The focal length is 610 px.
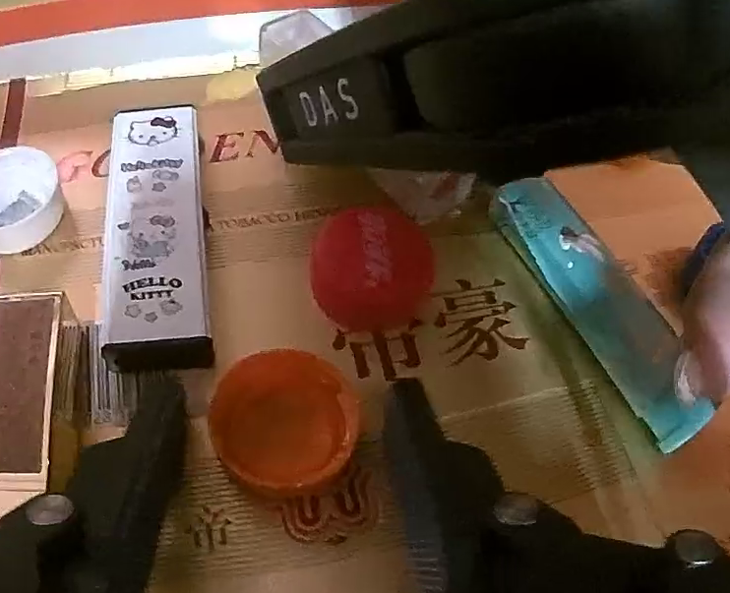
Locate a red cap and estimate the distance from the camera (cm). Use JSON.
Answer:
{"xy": [372, 265], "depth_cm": 14.0}

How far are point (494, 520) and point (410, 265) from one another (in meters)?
0.07

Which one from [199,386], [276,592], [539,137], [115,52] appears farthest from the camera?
[115,52]

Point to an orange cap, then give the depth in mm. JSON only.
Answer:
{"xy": [283, 435], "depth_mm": 121}

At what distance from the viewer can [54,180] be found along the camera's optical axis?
144 mm

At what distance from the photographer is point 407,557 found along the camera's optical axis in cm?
11.4

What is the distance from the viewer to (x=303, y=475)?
0.12m

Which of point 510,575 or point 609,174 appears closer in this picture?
point 510,575

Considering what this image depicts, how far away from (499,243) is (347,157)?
0.09m

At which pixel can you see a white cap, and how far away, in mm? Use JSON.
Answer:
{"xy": [11, 199], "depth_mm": 142}

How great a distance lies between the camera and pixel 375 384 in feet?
0.45

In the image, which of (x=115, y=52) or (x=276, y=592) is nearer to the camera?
(x=276, y=592)

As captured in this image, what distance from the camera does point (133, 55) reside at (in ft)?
0.59

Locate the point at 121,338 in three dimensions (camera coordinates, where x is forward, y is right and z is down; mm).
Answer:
(122, -52, 10)

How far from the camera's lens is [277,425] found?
0.12m

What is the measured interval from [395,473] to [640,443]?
67mm

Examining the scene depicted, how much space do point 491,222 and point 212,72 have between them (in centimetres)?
10.4

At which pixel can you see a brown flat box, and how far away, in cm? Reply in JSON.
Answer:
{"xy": [16, 395], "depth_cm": 10.4}

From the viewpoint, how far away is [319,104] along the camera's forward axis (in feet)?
0.25

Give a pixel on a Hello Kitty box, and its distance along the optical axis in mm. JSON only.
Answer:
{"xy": [155, 233], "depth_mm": 138}

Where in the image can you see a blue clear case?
(601, 297)

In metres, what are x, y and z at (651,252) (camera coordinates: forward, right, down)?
(0.170, 0.088, -0.012)

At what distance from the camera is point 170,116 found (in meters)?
0.16
